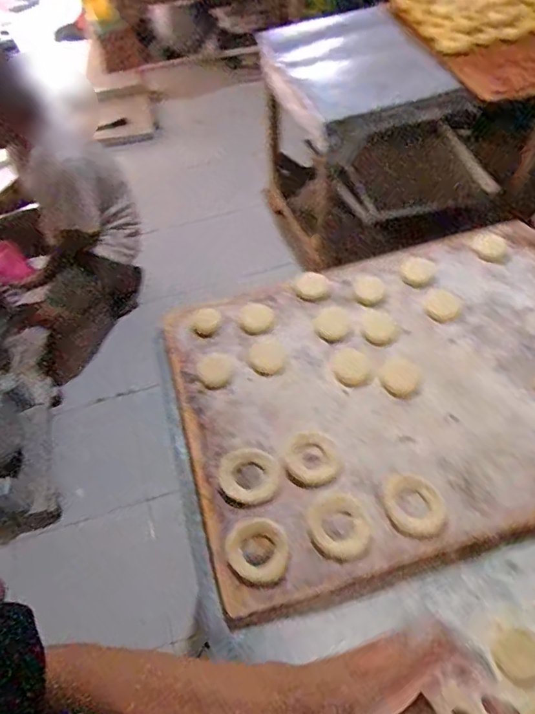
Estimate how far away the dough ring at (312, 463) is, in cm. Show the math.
Endpoints: (283, 460), (340, 460)
Physical span: about 6.7 cm
Span in the image = 340 - 283 = 57 px
Focal length: about 500 px
Depth = focal length * physical span / span in the image = 500 * 6.7 / 57 = 58.8 cm
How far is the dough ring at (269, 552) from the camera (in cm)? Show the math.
Endpoints: (257, 517), (257, 586)
Physical span: about 7.5 cm
Span in the image = 586 - 517 = 69 px
Depth = focal length * physical span / span in the image = 500 * 7.5 / 69 = 54.3 cm
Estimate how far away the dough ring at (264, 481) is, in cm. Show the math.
Endpoints: (217, 477), (280, 477)
Physical span: about 7.4 cm
Span in the image = 280 - 217 = 63 px
Depth = focal length * physical span / span in the image = 500 * 7.4 / 63 = 58.7 cm
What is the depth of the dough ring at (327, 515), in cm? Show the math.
Endpoints: (339, 493), (339, 562)
Physical span: about 7.5 cm
Span in the image = 562 - 493 = 69 px
Depth = focal length * physical span / span in the image = 500 * 7.5 / 69 = 54.3 cm
